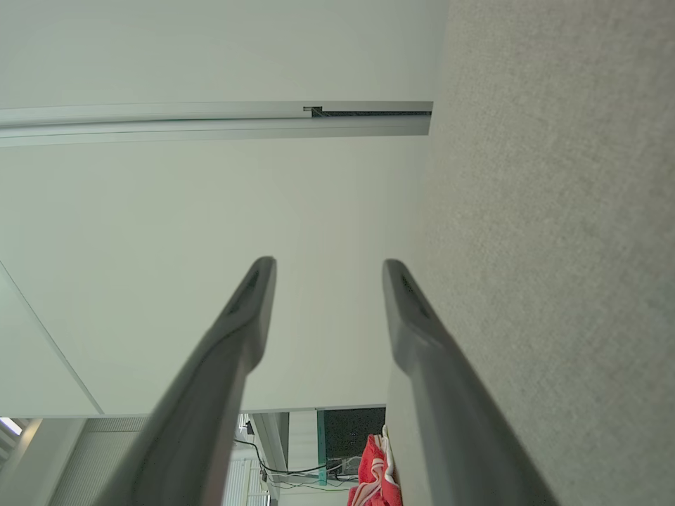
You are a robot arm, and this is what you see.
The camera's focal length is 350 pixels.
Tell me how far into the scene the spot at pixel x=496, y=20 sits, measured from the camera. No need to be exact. 21 cm
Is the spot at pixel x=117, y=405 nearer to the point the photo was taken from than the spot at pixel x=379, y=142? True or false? false
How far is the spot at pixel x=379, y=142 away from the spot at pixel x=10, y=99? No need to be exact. 70 cm
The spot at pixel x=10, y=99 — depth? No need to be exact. 61 cm
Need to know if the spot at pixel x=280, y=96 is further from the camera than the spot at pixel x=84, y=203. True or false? false
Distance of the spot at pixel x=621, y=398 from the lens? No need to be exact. 13 cm
